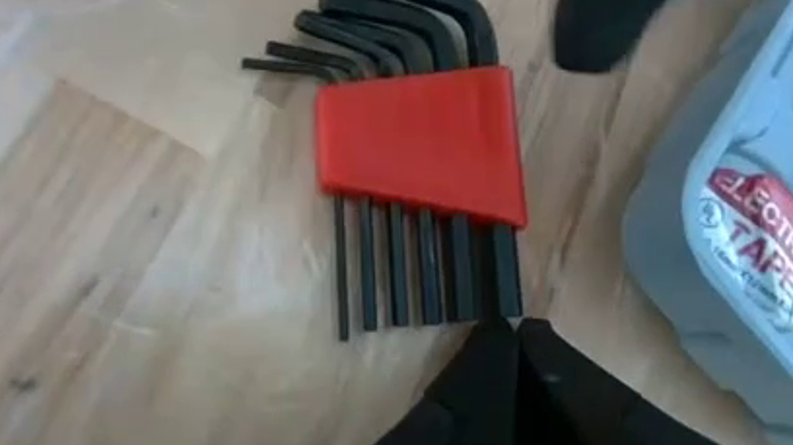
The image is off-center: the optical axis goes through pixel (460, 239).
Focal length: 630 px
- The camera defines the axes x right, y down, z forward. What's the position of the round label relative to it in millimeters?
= (56, -2, 117)
